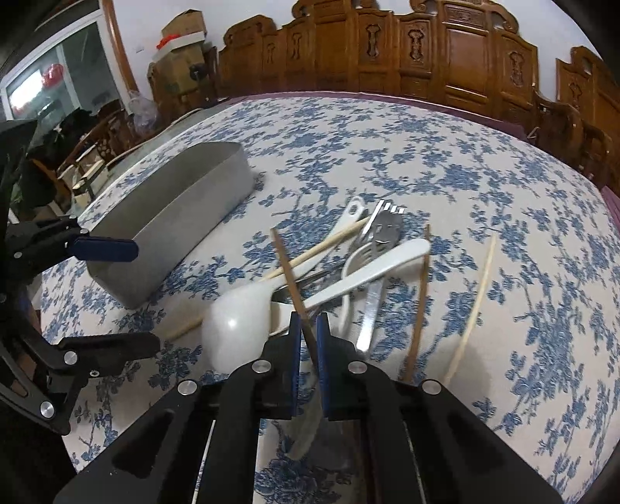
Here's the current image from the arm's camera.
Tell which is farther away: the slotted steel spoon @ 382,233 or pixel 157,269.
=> pixel 157,269
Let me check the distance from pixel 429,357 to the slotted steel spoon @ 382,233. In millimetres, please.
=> approximately 89 millimetres
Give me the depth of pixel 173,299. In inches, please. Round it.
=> approximately 7 inches
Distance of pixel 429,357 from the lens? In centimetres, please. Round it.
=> approximately 12 centimetres
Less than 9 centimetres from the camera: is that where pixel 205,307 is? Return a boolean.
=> false
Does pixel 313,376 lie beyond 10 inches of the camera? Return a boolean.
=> false
